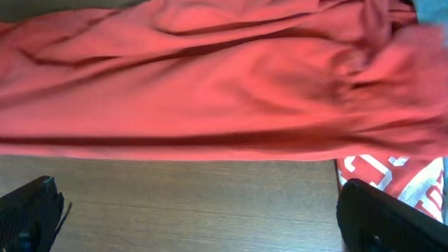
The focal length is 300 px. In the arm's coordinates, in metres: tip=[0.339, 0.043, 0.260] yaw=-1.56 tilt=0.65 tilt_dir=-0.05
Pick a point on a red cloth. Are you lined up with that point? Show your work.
Red cloth: at (258, 67)
Where the gripper would land if it went straight down: (189, 163)
Offset right in the picture ≈ 0.081 m
Offset up in the picture ≈ 0.110 m
Picture right, in the arm's axes = (cos(yaw), sin(yaw)) = (cos(-1.56), sin(-1.56)) = (0.011, -1.000)
Picture up, in the arm's axes = (-sin(yaw), cos(yaw)) = (1.000, 0.011)
Move = offset right × picture right + offset up × picture up = 0.081 × (0.011, -1.000) + 0.110 × (1.000, 0.011) = (0.111, -0.080) m
Target = tip + move = (0.339, 0.043) + (0.111, -0.080) = (0.450, -0.037) m
Distance to move = √(0.111² + (-0.080)²) = 0.137 m
Lined up (within 0.02 m)? 0.137 ≥ 0.02, so no
